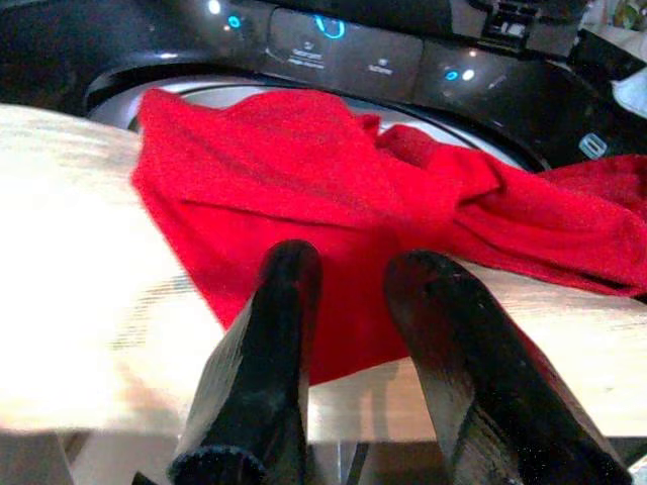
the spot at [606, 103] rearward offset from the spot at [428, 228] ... 21.2cm
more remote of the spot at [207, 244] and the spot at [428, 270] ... the spot at [207, 244]
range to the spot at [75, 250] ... 11.5cm
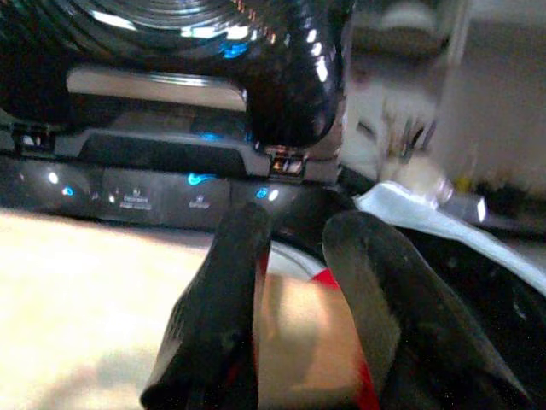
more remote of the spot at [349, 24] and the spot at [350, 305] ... the spot at [349, 24]
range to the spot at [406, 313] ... 6.0cm
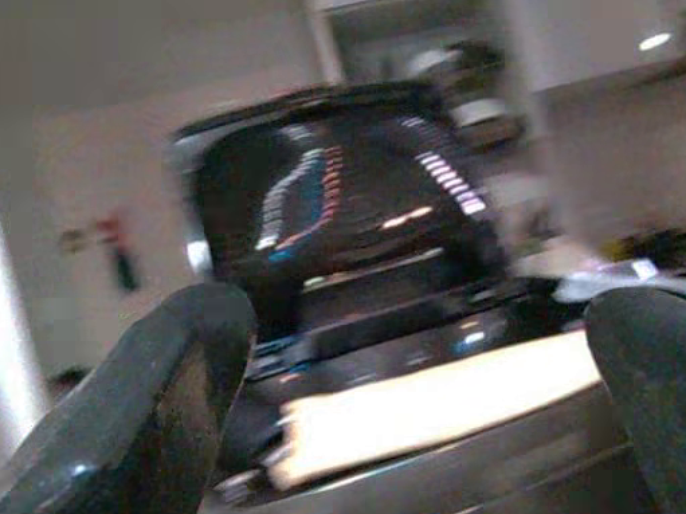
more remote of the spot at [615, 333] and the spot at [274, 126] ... the spot at [274, 126]
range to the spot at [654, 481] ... 8.0cm
